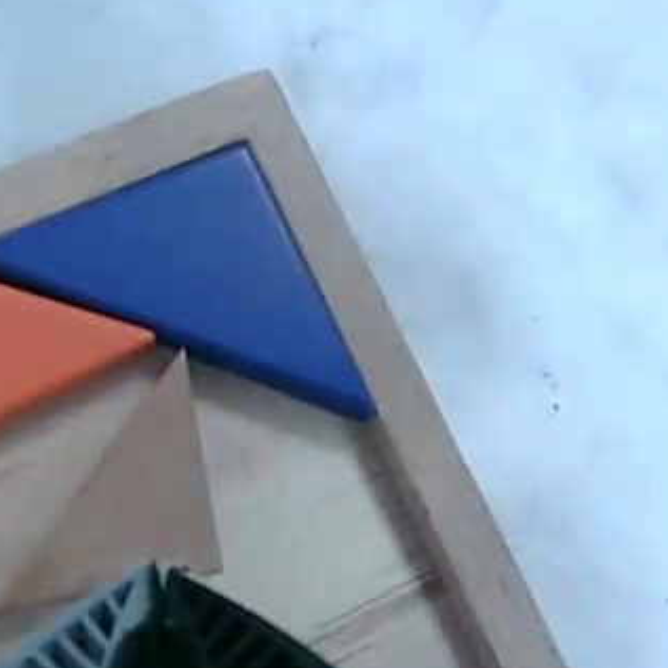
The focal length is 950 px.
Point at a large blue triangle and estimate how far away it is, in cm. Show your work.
Position in the image: (188, 256)
Endpoints: (166, 342), (242, 145)
Size in pixels = sqrt((242 - 166)^2 + (342 - 145)^2) = 211 px
Real size ≈ 3.4 cm
Distance = focal length * real size / size in pixels = 950 * 3.4 / 211 = 15.3 cm
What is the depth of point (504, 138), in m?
0.171
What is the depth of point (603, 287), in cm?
17.0
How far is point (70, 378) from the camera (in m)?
0.140
